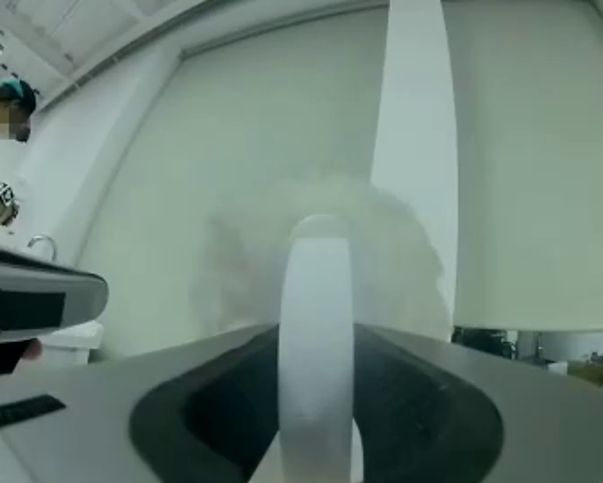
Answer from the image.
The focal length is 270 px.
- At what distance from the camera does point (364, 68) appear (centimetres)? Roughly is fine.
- 93 cm
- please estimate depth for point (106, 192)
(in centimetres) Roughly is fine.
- 140 cm
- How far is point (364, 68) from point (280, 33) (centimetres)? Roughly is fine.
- 68 cm
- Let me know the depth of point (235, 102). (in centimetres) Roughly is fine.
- 117 cm
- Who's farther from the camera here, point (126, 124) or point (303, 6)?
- point (126, 124)
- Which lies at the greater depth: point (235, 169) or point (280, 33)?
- point (280, 33)
